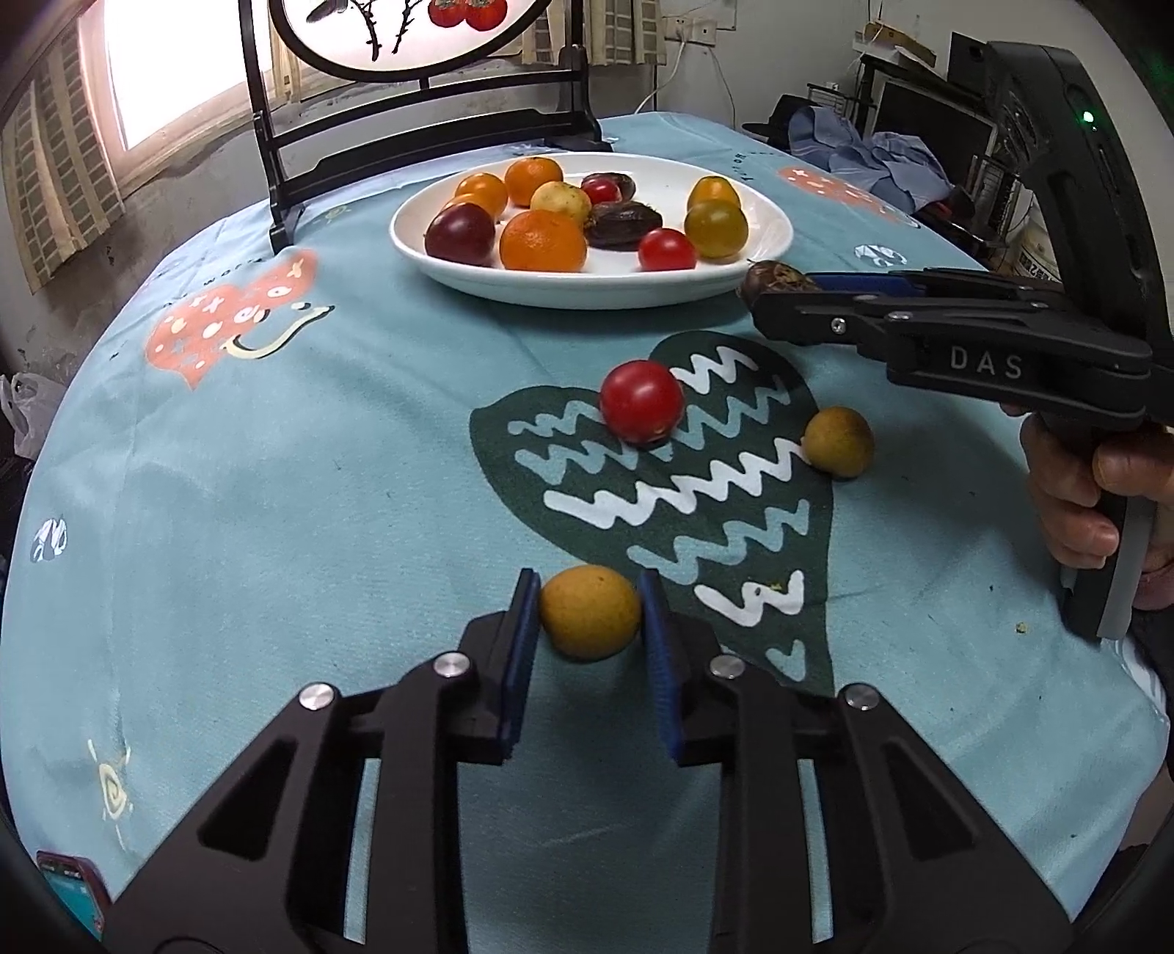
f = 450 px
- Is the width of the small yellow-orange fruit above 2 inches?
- no
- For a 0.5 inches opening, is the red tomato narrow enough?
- no
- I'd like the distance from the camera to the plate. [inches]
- approx. 7.1 inches
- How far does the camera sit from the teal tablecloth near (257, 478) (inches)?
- approx. 6.0 inches
